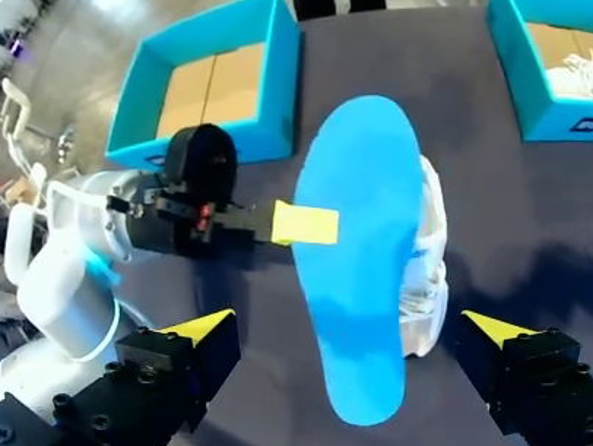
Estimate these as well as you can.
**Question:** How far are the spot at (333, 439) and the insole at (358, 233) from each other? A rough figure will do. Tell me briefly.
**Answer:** Estimated: 45 cm.

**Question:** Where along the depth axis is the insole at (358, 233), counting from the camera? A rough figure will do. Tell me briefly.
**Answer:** Estimated at 18 cm.

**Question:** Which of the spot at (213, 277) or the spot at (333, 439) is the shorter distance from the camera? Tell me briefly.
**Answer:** The spot at (333, 439) is closer.

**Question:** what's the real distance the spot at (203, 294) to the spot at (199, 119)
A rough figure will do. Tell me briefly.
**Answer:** Roughly 37 cm in a straight line.

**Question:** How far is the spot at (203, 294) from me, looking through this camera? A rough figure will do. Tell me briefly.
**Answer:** About 57 cm from the camera.

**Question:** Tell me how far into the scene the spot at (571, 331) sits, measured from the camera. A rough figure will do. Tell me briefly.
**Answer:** I'd say 33 cm.

